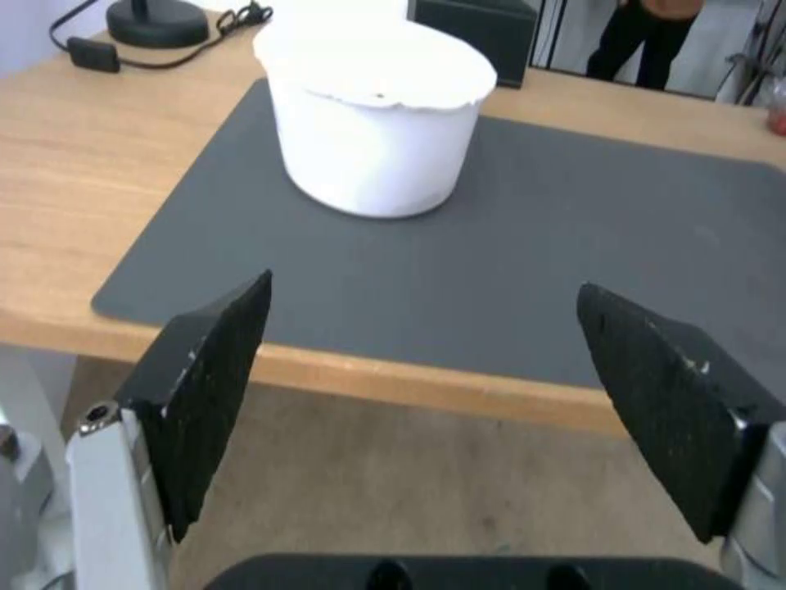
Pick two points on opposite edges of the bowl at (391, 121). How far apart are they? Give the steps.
True size ≈ 18.4 cm
Edges: (264, 70), (466, 151)
Size in the image = √((466 - 264)² + (151 - 70)²) = 218 px
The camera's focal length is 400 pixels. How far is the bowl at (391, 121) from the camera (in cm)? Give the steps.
Distance = focal length × true size / size in the image = 400 × 18.4 / 218 = 33.8 cm
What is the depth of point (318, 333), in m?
0.276
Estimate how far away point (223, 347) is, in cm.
9.8
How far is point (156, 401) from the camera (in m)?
0.077
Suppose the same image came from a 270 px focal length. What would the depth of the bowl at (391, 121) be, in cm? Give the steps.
Distance = focal length × true size / size in the image = 270 × 18.4 / 218 = 22.8 cm
